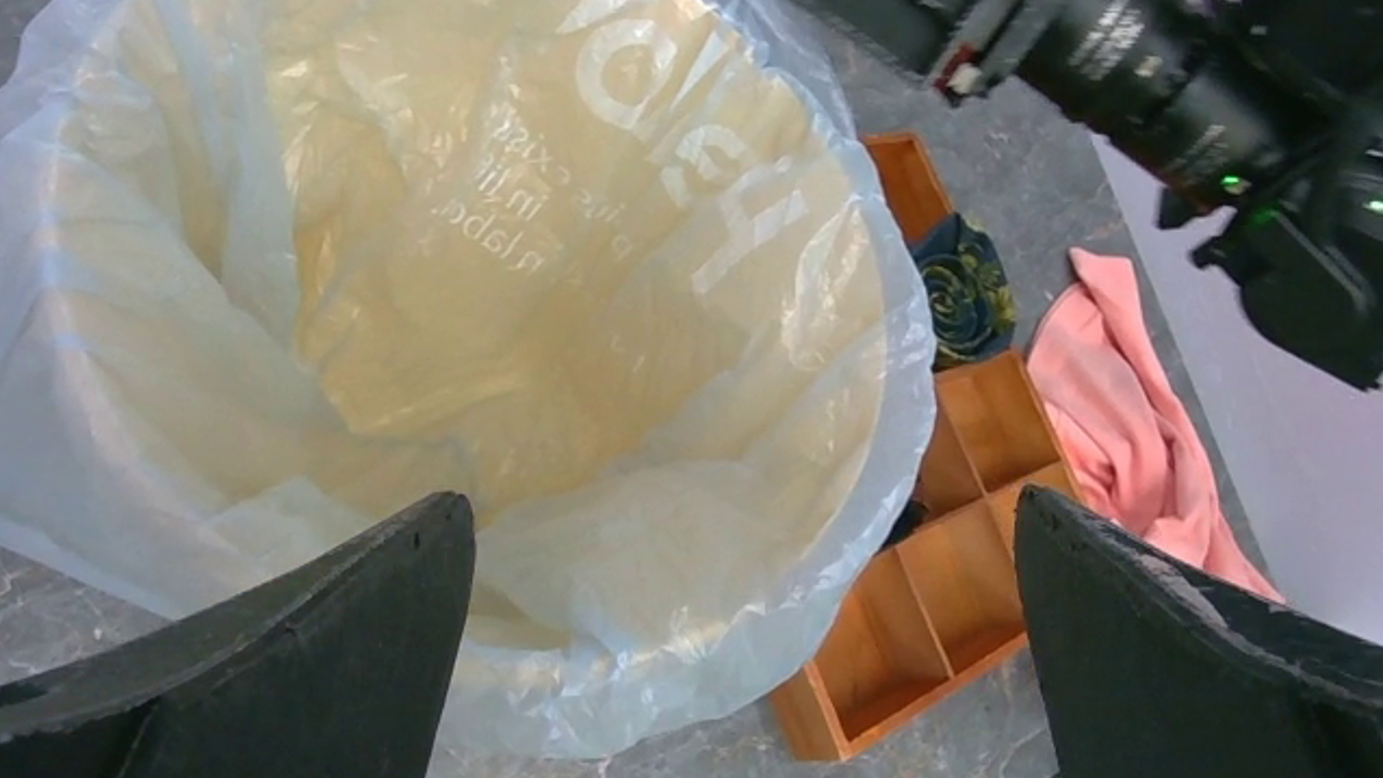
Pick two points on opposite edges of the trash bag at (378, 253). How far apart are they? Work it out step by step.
Actual size ≈ 24.5 cm
Edge pixels: (2, 89), (910, 485)
Size in the image = √((910 − 2)² + (485 − 89)²) = 991 px
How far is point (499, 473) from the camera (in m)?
0.426
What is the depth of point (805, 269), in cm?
31.2
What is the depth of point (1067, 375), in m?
0.713
